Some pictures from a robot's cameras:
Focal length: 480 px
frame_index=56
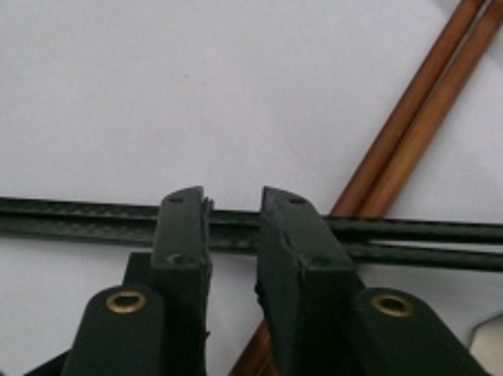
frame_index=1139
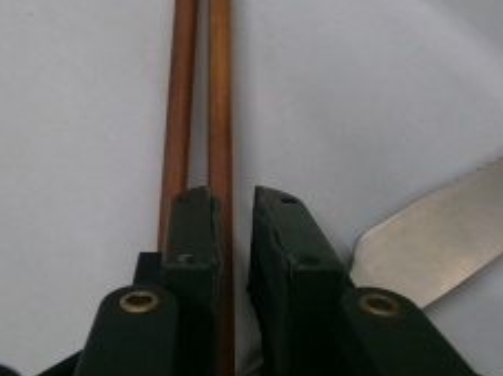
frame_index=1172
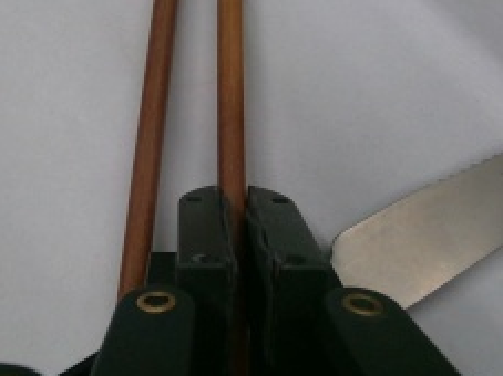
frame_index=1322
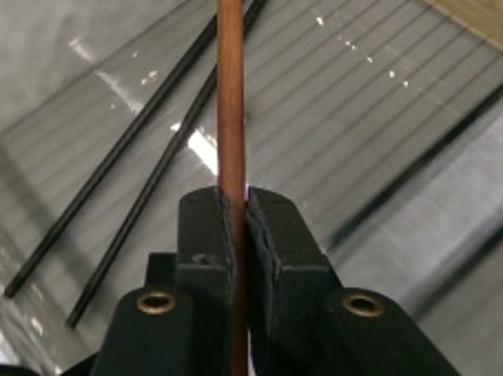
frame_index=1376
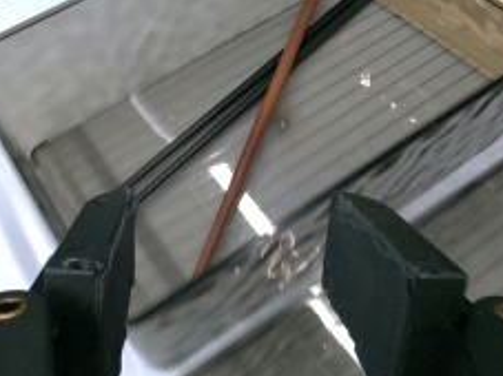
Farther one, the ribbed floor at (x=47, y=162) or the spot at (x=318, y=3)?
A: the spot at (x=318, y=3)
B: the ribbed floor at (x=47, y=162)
A

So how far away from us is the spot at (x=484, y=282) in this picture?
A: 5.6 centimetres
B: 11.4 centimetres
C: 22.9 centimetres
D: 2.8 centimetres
C

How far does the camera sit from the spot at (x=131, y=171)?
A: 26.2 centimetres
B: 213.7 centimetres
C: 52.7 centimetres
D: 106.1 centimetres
A

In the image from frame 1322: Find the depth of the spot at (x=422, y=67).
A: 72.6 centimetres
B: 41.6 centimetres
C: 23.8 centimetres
C

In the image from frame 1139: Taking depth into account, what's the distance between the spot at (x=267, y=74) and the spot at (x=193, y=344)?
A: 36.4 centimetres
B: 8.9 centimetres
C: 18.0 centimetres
B

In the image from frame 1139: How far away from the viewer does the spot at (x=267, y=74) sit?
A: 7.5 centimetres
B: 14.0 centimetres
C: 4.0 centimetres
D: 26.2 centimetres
B

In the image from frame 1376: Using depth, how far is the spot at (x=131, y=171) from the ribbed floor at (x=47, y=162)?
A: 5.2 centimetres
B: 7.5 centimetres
A

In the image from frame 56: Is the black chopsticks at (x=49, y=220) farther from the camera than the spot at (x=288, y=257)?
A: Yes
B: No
A

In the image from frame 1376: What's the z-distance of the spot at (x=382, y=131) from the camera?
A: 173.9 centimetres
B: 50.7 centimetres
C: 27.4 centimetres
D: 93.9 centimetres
C

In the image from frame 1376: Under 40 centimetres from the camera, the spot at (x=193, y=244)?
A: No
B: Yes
B

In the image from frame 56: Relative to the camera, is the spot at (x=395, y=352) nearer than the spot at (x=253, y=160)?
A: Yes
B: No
A

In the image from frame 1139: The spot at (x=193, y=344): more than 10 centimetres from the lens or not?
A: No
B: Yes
A

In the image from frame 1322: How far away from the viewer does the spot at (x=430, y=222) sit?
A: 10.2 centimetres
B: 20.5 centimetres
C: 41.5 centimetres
B

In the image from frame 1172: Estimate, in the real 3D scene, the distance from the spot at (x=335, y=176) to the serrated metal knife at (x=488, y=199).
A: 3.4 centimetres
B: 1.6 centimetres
A

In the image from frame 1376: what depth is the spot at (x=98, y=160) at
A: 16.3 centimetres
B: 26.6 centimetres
B

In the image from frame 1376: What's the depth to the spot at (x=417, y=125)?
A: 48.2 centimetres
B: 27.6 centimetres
B

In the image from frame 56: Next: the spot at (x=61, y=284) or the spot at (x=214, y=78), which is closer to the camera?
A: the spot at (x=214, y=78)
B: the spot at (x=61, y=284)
B

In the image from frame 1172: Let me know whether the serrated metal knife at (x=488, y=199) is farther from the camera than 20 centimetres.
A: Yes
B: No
B

